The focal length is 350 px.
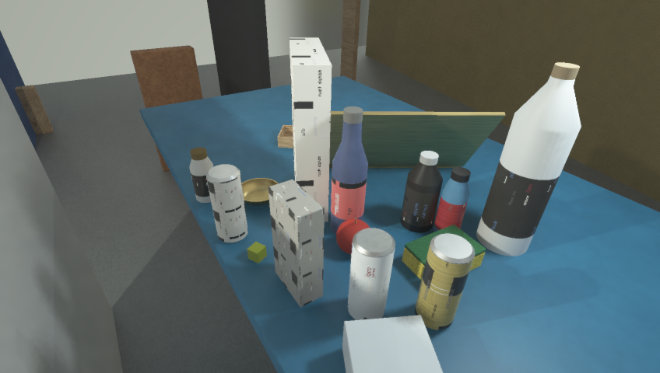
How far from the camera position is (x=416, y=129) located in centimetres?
70.9

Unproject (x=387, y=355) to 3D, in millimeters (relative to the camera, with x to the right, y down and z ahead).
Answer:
(64, 188, 393)

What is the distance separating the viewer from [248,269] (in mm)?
572

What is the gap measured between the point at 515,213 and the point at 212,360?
1182 millimetres

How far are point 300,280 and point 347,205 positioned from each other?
0.171 metres

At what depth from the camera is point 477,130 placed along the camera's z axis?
0.720 metres

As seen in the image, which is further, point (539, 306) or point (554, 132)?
point (539, 306)

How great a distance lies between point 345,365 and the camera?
430 mm

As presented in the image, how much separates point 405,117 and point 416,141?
9.4 centimetres

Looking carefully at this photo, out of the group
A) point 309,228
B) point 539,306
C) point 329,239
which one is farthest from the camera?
point 329,239

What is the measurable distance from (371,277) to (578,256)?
16.55 inches

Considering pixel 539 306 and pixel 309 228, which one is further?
pixel 539 306

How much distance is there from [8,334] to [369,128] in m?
0.666

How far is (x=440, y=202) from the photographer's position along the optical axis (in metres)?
0.623

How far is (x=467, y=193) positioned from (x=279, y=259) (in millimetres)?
330

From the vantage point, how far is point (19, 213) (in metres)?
0.737

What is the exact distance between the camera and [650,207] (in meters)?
2.172

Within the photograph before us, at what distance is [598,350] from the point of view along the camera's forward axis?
466mm

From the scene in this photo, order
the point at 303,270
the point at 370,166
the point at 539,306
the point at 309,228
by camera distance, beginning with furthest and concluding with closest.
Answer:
1. the point at 370,166
2. the point at 539,306
3. the point at 303,270
4. the point at 309,228

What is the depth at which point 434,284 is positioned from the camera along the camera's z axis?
441 mm

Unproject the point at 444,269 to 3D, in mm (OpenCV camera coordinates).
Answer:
(137, 99, 422)

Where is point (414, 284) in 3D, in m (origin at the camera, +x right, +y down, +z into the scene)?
(0.132, 0.153, 0.554)
